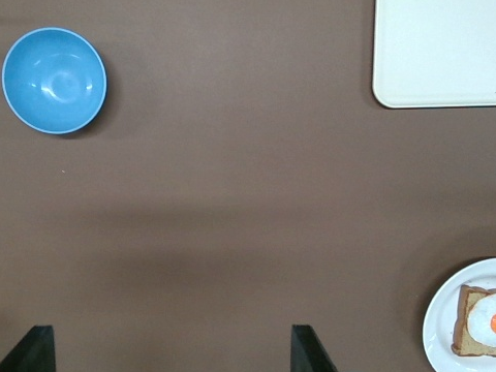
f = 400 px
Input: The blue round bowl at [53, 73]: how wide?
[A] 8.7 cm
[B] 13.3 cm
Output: B
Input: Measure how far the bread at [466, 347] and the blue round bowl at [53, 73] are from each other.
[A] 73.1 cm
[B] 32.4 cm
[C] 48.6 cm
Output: A
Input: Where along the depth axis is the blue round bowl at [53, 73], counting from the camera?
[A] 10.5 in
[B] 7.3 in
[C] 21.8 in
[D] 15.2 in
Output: C
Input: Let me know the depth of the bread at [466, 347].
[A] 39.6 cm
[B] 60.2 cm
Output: B
